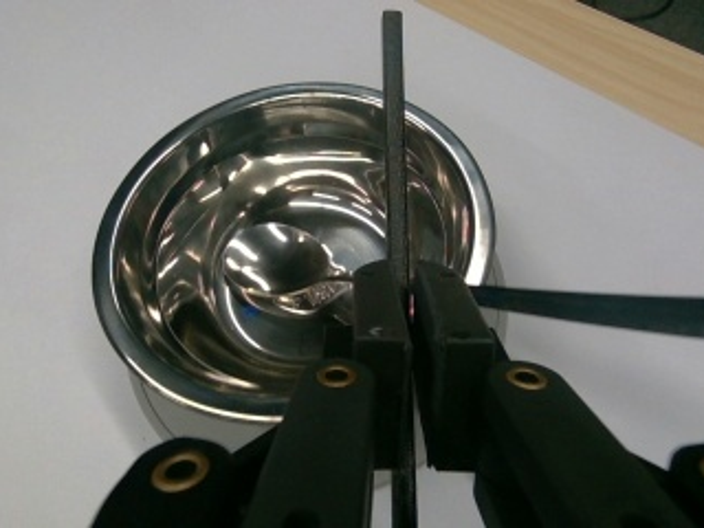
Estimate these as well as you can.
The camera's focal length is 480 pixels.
1. Guess how far the surface at (56, 161) is from the lens.
About 26.1 cm.
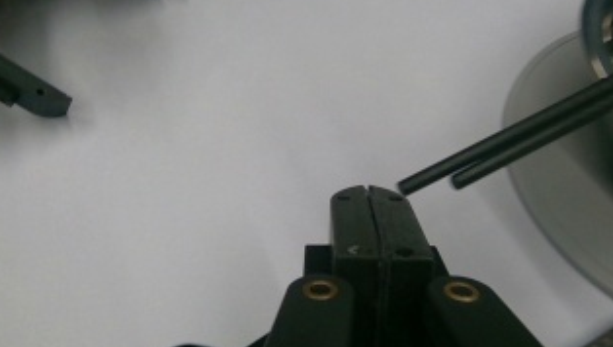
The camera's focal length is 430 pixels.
2. Guess how far the surface at (133, 78) is from the lens.
About 22.4 cm.
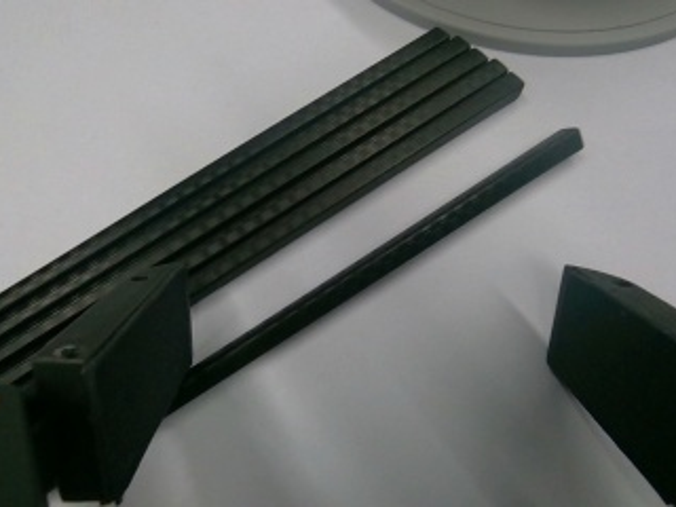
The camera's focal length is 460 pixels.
3. Guess how far the surface at (448, 129) is from the lens.
About 12.4 cm.
